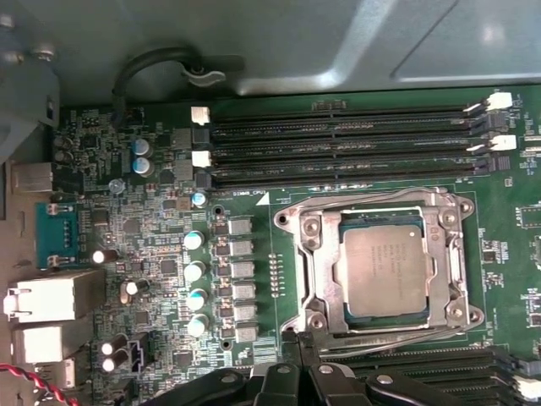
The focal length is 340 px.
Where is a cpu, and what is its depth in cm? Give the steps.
Position in the image: (384, 271)
Endpoints: (382, 225), (382, 316)
Size in pixels = 316 - 225 = 91 px
Real size ≈ 4.4 cm
Depth = focal length * real size / size in pixels = 340 * 4.4 / 91 = 16.4 cm
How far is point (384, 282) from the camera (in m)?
0.161
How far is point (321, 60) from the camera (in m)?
0.149
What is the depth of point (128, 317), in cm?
16.4
